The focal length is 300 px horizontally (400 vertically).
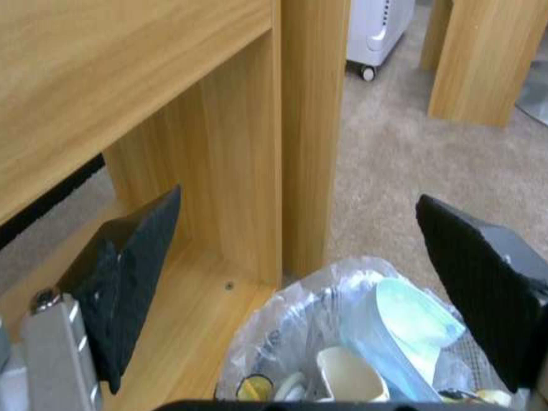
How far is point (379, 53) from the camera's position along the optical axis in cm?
112.3

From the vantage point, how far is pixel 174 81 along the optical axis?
0.687 feet

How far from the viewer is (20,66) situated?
0.452 ft

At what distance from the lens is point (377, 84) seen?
4.126 ft

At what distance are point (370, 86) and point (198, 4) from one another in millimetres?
1162

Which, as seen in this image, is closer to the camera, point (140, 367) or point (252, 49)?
point (252, 49)

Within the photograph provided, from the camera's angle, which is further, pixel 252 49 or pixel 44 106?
pixel 252 49

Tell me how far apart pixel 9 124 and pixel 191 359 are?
1.127 ft

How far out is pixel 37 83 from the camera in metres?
0.14

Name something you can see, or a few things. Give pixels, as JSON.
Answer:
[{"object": "bag-lined round trash bin", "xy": [364, 327]}]

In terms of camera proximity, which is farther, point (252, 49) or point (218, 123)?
point (218, 123)

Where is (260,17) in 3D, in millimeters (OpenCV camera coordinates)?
(-12, -132, 285)

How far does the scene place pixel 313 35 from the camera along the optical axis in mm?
411

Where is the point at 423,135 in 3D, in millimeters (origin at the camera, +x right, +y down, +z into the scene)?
(496, -174, 1000)

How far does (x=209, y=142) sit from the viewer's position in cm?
41.9

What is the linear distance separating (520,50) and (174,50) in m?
1.03

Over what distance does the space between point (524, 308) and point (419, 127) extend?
1.07 meters

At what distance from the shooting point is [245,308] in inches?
18.58
